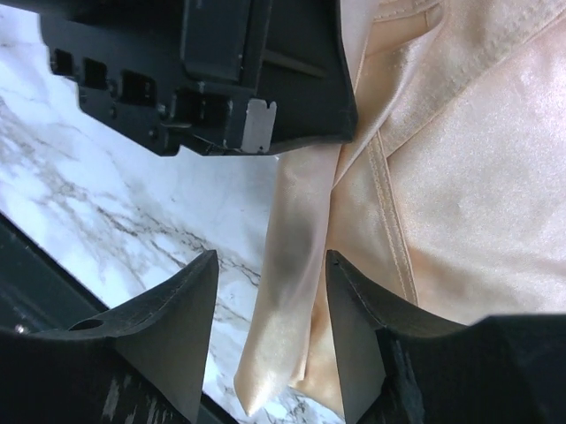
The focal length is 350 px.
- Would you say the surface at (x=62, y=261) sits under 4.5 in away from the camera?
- nope
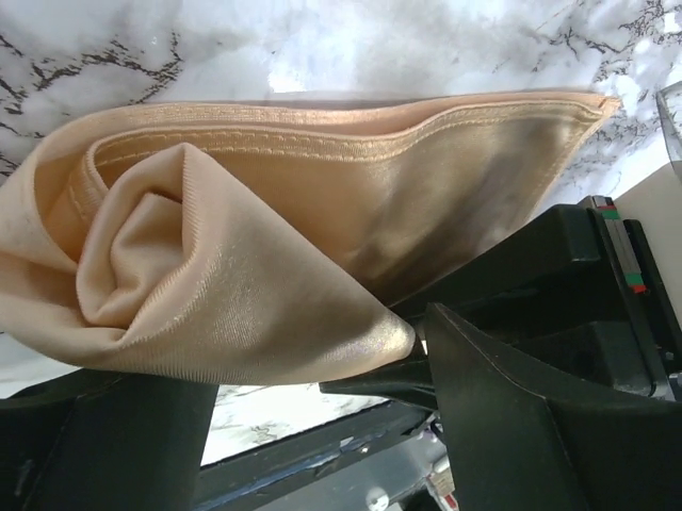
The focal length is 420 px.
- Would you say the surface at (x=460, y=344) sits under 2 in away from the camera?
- nope
